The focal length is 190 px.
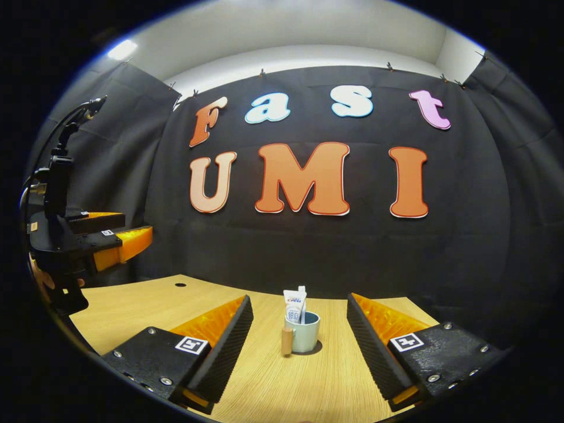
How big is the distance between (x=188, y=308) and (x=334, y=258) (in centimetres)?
55.3

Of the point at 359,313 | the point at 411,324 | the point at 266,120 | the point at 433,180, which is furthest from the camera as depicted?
the point at 266,120

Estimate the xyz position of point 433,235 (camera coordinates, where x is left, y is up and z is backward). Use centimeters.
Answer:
(-55.6, -9.9, -52.8)

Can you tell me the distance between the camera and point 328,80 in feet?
2.242

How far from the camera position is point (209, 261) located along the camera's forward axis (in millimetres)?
800

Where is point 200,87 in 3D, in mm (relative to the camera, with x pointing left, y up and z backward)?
(573, 949, -908)

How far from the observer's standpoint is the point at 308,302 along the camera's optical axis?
2.108ft

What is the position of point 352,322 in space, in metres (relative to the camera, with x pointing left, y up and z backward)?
(-0.051, -0.094, -0.110)

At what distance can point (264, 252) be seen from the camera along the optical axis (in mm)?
730

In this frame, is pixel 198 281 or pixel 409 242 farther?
pixel 198 281

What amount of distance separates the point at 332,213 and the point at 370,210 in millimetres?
137

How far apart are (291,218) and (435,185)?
0.579 m

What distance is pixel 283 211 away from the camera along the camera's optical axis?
2.323 feet

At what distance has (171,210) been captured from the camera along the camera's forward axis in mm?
877

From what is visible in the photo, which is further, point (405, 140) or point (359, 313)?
point (405, 140)

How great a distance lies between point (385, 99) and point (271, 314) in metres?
1.071

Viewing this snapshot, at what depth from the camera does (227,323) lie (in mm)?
98

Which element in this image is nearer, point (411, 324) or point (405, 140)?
point (411, 324)

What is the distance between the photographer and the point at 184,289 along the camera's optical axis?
2.115 ft

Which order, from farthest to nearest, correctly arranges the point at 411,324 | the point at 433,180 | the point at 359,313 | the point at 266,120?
the point at 266,120 → the point at 433,180 → the point at 359,313 → the point at 411,324

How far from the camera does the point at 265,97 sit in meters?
0.765

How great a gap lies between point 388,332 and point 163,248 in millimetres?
1062

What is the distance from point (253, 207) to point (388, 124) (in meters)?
0.674
